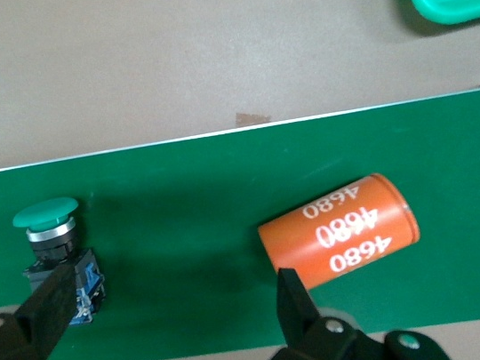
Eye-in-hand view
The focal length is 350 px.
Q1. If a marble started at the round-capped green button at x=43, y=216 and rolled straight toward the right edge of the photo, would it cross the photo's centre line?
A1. yes

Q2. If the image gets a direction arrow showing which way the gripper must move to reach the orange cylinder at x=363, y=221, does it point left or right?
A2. right

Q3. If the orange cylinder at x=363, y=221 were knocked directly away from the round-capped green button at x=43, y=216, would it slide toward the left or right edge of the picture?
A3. right

